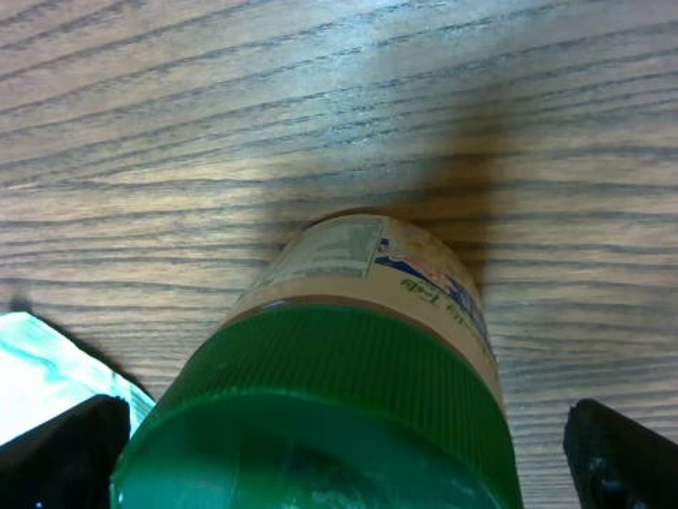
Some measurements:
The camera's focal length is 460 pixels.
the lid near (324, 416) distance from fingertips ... 33 mm
